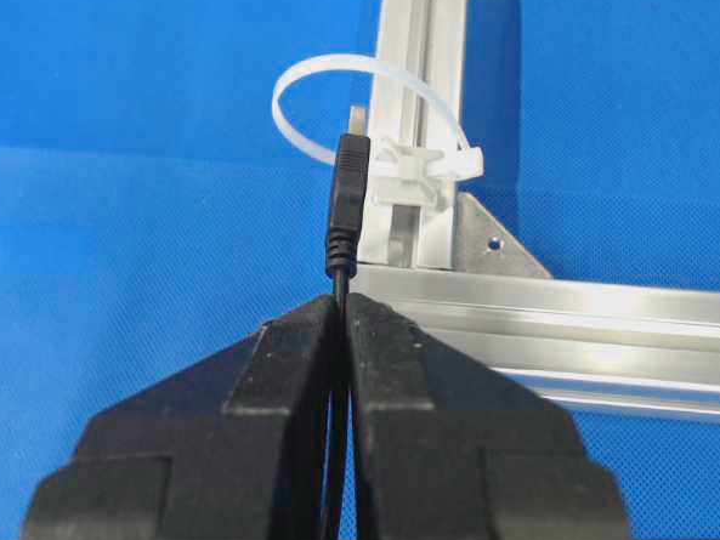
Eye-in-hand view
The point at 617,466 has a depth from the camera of 22.7cm.
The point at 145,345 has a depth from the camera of 24.9cm.
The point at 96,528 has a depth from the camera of 6.4cm.
